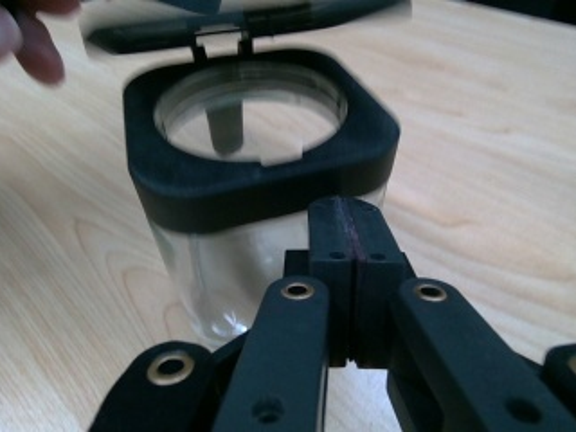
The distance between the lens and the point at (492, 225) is 190 millimeters.
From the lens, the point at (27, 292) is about 170 millimeters away.
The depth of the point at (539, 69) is 312 millimeters.
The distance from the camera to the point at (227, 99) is 144 millimeters.
